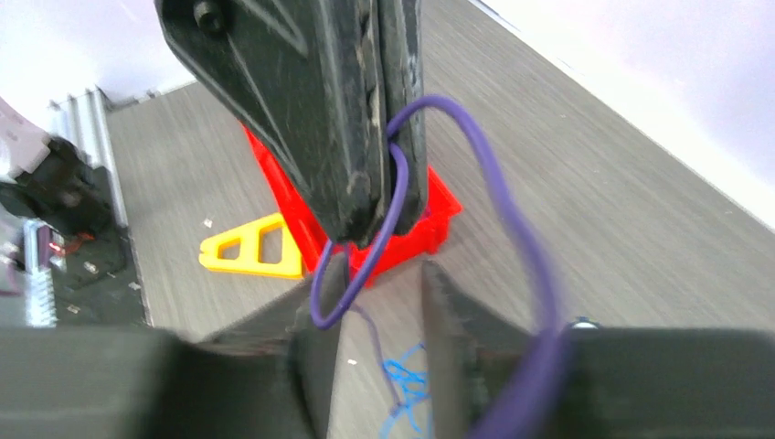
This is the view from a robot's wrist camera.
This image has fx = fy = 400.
Q1. Camera distance of the yellow triangle? Tell me briefly.
A1. 50.4 cm, roughly.

Q2. How much approach distance remains between the fingertips and the red tray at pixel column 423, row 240? Tell me briefly.
A2. Around 18.6 cm to go.

Q3. how much do we shift the wrist sideways to center the fingers on the red tray
Tell me briefly.
A3. Approximately 4.1 cm right.

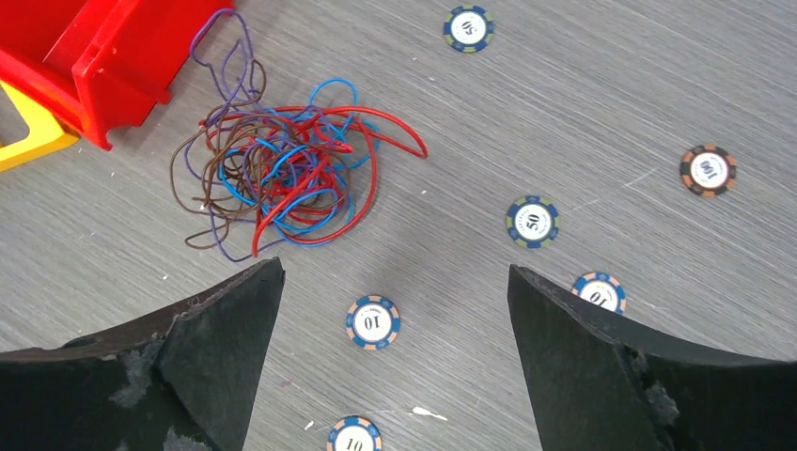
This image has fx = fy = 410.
Q4. Camera distance of the blue-rimmed poker chip at pixel column 372, row 317? Tell me briefly.
A4. 30.5 cm, roughly.

Q5. how much do we shift the wrist sideways to center the fingers on the blue-rimmed poker chip at pixel column 372, row 317
Tell me briefly.
A5. Approximately 1.8 cm left.

